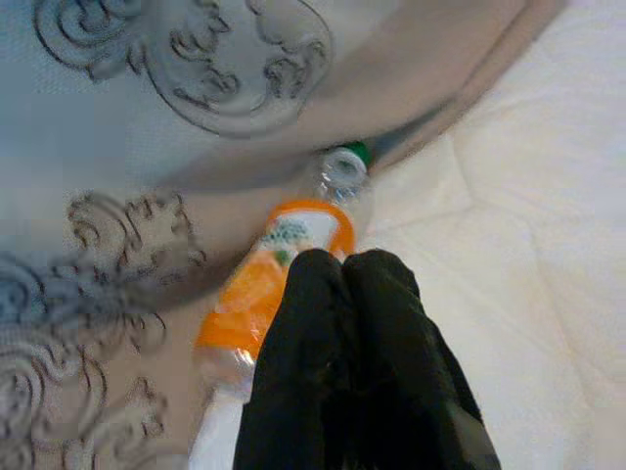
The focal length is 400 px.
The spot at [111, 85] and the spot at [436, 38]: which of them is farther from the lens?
The spot at [436, 38].
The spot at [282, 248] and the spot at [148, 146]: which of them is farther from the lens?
The spot at [282, 248].
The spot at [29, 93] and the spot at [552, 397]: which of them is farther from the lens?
The spot at [552, 397].
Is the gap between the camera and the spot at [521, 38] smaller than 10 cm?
No.
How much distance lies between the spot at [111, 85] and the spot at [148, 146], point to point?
2.9 cm.
